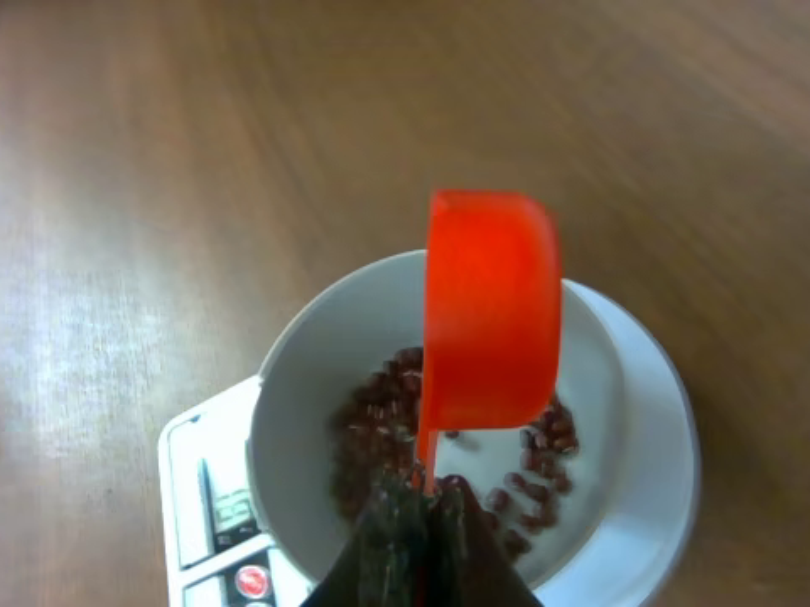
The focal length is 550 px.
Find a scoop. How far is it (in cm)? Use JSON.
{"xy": [491, 334], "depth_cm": 9.8}
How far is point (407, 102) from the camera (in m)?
0.392
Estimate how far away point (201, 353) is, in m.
0.306
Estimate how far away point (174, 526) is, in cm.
23.8
